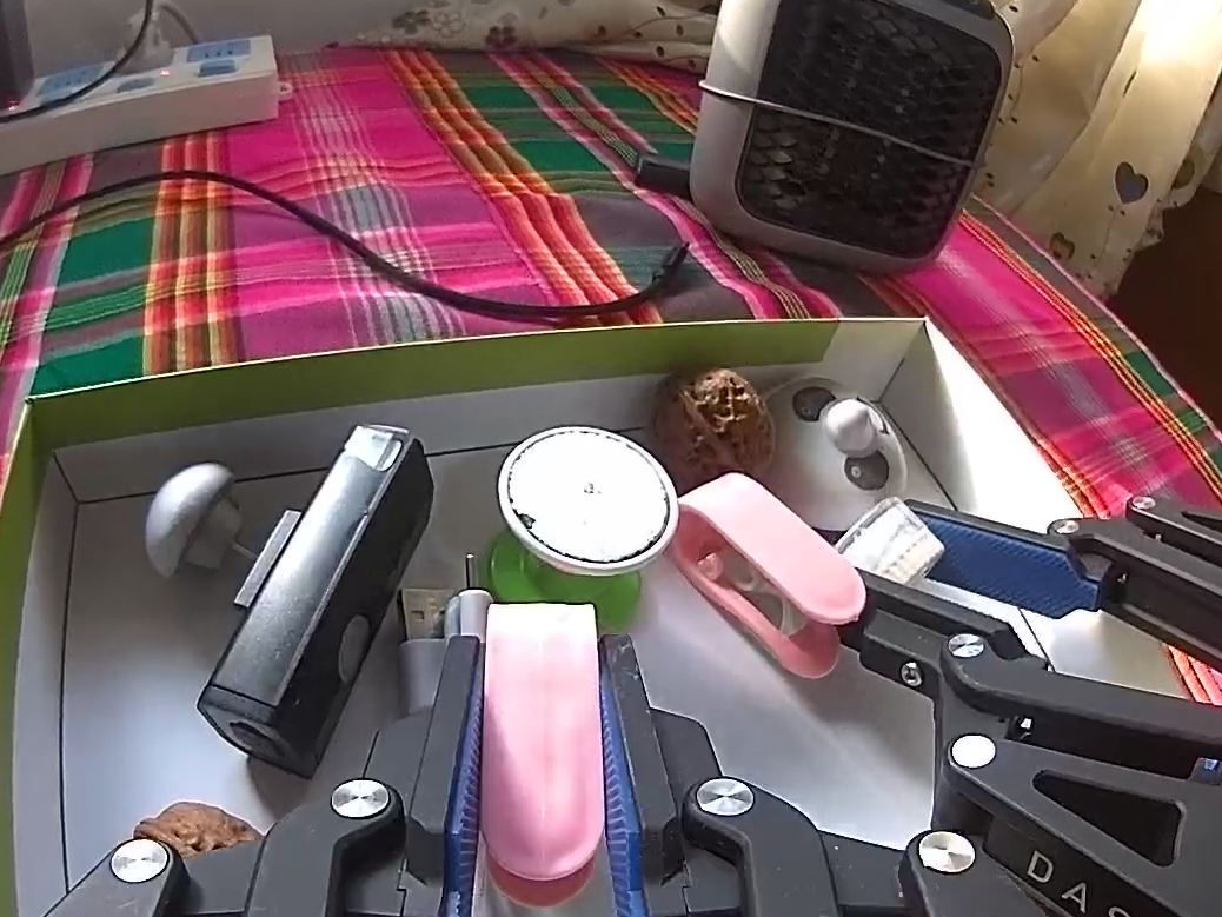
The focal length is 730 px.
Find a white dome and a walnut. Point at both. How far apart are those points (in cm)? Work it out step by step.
White dome: pixel (849, 450), depth: about 17.0 cm
Walnut: pixel (714, 409), depth: about 16.4 cm
Offset across the image: about 3.8 cm
Depth offset = 17.0 - 16.4 = 0.6 cm
Straight-line distance = sqrt(offset across the image^2 + depth offset^2) = sqrt(3.8^2 + 0.6^2) = 3.8 cm
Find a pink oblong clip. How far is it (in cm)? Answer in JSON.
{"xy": [537, 732], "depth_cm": 10.2}
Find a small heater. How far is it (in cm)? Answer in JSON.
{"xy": [855, 120], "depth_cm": 22.3}
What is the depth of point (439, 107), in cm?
33.1
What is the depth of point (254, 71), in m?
0.284
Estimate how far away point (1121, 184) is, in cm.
59.9
